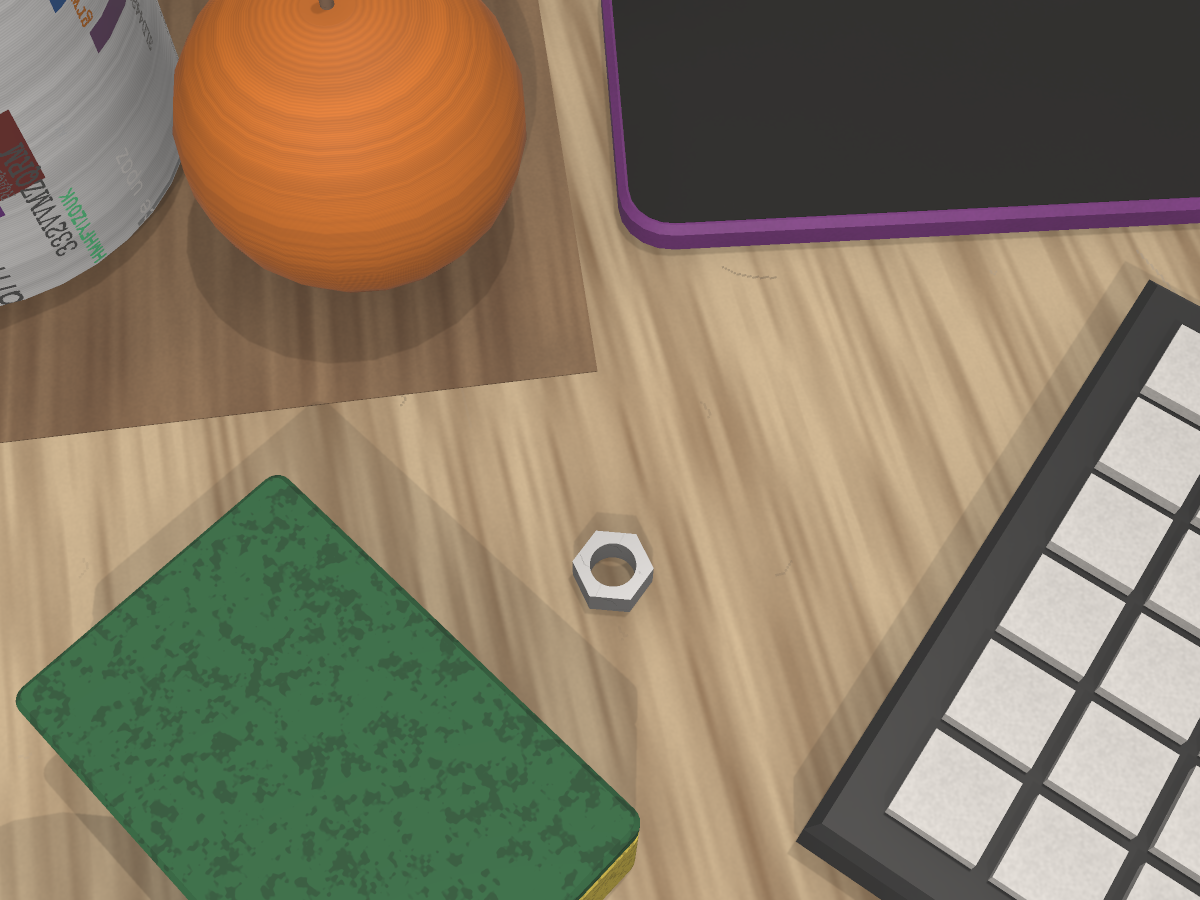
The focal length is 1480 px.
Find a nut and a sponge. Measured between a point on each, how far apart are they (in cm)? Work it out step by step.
Nut: pixel (616, 549), depth ≈ 27.2 cm
Sponge: pixel (319, 732), depth ≈ 22.9 cm
Difference in the image plane ≈ 5.3 cm
Depth difference = 27.2 - 22.9 = 4.3 cm
Straight-line distance = √(difference in the image plane² + depth difference²) = √(5.3² + 4.3²) = 6.8 cm
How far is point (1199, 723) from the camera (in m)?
0.25
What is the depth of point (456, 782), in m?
0.23
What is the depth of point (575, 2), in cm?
33.6
